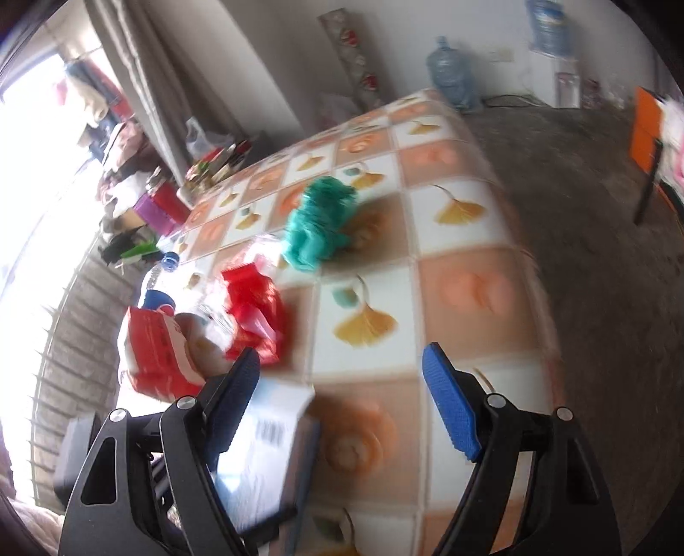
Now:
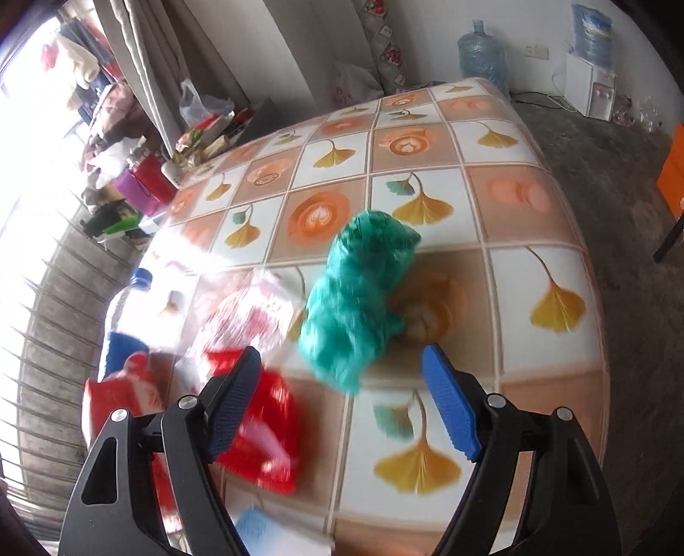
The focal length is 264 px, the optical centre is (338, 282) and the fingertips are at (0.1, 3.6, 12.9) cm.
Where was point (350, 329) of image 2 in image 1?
[308, 228]
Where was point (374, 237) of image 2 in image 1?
[324, 189]
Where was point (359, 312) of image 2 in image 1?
[315, 223]
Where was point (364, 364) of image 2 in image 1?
[318, 249]
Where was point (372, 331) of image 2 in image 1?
[322, 231]
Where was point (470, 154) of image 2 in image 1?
[403, 142]
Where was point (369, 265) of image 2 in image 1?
[322, 204]
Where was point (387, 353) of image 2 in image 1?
[336, 253]
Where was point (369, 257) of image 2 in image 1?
[322, 200]
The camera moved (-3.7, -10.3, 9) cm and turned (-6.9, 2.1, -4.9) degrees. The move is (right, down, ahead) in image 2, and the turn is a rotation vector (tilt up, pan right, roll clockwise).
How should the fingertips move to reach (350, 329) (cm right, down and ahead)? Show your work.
In image 1: (308, 228)
Lens distortion: small
With the camera's turn undone = (308, 228) rotated by (6.9, -2.1, 4.9) degrees = (303, 191)
Disparity in y = 191 - 329 = -138 px
Pixels from centre = 191 - 282 = -91 px
Depth = (focal length * move down - pixels from centre * move ahead) / disparity = (264 * (-10.3) - (-91) * 9) / (-138) = (-2719.2 - (-819)) / (-138) = -1900.2 / (-138) = 13.8 cm
Right of the camera = (x - centre x) * depth / focal length = (350 - 338) * 13.8 / 264 = 0.6 cm
Down from the camera = (y - centre y) * depth / focal length = (329 - 282) * 13.8 / 264 = 2.5 cm
From the fingertips = (right, down, depth) - fingertips = (0.6, 2.5, 13.8) - (0.1, 3.6, 12.9) = (0.5, -1.1, 0.9) cm
Would closing now pinch that exact spot? maybe
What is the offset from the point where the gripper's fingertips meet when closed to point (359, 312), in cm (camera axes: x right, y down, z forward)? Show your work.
In image 1: (315, 223)
Lens distortion: small
With the camera's turn undone = (315, 223) rotated by (6.9, -2.1, 4.9) degrees = (311, 186)
Disparity in y = 186 - 312 = -126 px
Pixels from centre = 186 - 282 = -96 px
Depth = (focal length * move down - pixels from centre * move ahead) / disparity = (264 * (-10.3) - (-96) * 9) / (-126) = (-2719.2 - (-864)) / (-126) = -1855.2 / (-126) = 14.7 cm
Right of the camera = (x - centre x) * depth / focal length = (359 - 338) * 14.7 / 264 = 1.2 cm
Down from the camera = (y - centre y) * depth / focal length = (312 - 282) * 14.7 / 264 = 1.7 cm
From the fingertips = (right, down, depth) - fingertips = (1.2, 1.7, 14.7) - (0.1, 3.6, 12.9) = (1.1, -1.9, 1.8) cm
Would closing now pinch that exact spot? no
